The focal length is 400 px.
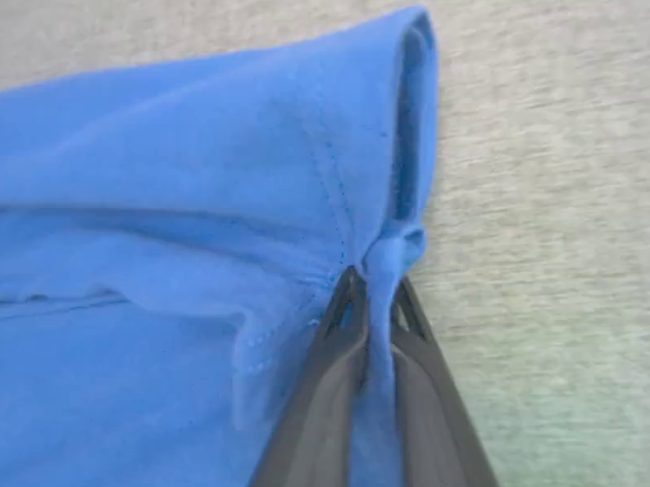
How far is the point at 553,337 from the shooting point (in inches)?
3.52

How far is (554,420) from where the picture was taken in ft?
0.290

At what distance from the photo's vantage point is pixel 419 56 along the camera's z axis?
0.092 meters

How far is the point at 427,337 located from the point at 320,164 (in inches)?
1.78

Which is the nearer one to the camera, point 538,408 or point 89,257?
point 538,408

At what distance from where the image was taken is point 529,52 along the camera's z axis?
0.313ft

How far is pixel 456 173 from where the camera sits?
98mm

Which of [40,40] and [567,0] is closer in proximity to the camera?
[567,0]

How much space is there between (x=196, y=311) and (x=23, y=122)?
7.4cm

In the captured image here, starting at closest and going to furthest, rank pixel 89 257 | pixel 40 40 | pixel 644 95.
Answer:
pixel 644 95 < pixel 89 257 < pixel 40 40

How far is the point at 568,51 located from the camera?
0.093 m

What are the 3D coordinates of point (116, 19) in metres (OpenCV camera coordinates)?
(-0.067, -0.073, 0.134)

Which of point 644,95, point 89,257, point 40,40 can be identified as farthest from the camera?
point 40,40

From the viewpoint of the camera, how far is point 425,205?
0.320 ft

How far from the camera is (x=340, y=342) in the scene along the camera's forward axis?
0.259 ft

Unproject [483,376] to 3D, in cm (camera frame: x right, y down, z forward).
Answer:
(3.8, 3.1, 9.3)

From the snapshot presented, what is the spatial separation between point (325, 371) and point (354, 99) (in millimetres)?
57

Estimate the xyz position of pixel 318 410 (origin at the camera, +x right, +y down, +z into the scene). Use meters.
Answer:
(-0.001, 0.027, 0.065)

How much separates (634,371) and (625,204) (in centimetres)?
3.8

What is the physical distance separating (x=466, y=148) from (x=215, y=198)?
6.3cm

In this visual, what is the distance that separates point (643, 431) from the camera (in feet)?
0.272

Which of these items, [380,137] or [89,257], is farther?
[89,257]
